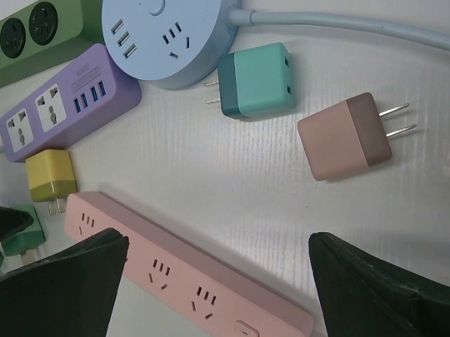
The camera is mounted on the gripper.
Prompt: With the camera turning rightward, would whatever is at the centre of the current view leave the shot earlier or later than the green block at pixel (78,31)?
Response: later

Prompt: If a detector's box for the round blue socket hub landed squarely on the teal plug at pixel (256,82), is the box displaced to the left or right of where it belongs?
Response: right

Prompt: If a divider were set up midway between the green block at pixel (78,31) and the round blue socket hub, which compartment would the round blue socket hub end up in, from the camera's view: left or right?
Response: right

